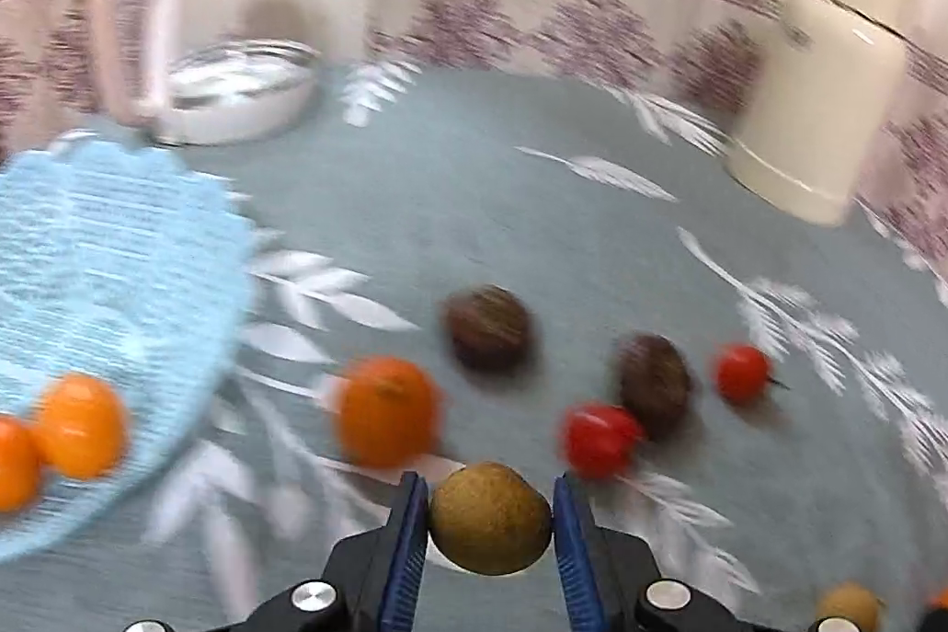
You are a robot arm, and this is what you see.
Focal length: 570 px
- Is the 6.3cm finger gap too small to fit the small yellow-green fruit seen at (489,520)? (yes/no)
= No.
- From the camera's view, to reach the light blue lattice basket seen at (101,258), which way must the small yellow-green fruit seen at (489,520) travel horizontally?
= left
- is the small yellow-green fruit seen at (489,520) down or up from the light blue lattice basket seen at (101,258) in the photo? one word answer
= down
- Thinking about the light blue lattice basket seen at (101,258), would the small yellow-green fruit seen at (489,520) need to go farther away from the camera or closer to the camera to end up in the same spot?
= farther
